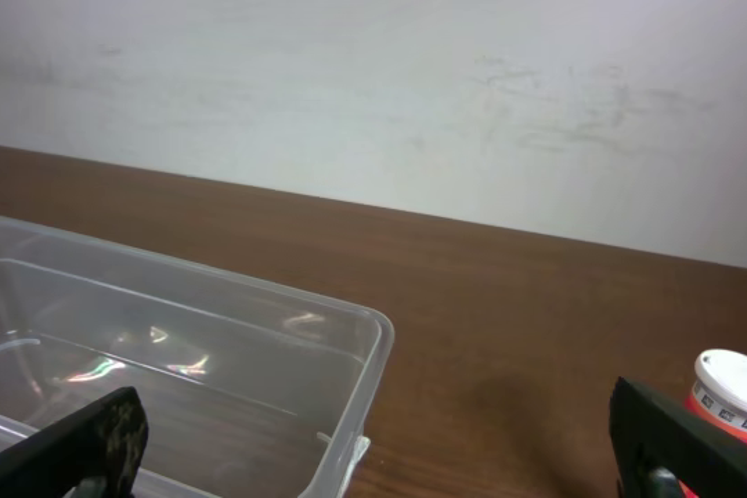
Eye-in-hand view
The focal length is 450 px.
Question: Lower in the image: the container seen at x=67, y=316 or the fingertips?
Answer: the fingertips

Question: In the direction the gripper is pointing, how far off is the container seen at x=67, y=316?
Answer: 207 mm

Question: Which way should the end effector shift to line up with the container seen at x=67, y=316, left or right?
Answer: left

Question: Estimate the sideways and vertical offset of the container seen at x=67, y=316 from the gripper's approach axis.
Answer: left 219 mm, down 113 mm

